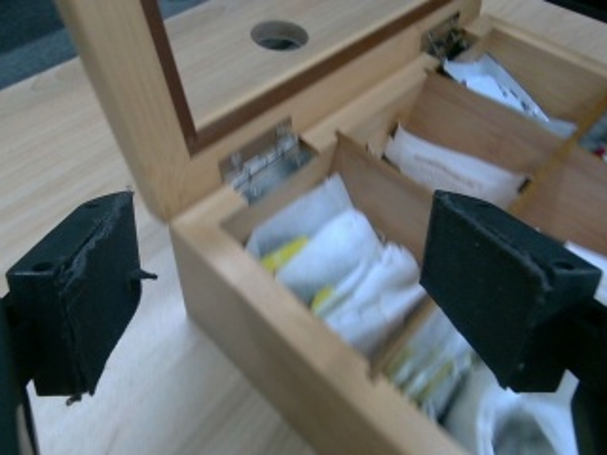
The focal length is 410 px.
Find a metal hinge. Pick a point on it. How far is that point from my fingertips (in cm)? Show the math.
Where the fingertips would meet: at (290, 235), depth ≈ 11.2 cm
Metal hinge: at (266, 162), depth ≈ 16.1 cm
Forward = object depth − fingertip depth = 16.1 − 11.2 = 4.9 cm
Right of the fingertips ≈ -0.5 cm
Down from the fingertips ≈ -2.8 cm
Straight-line distance = √(forward² + right² + down²) = √(4.9² + (-0.5)² + (-2.8)²) = 5.7 cm
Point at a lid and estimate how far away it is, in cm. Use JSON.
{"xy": [224, 71], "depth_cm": 32.1}
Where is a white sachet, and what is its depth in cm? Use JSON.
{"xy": [442, 167], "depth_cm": 20.1}
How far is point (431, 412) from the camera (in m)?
0.129
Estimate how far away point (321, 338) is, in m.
0.119
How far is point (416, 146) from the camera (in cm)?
20.6
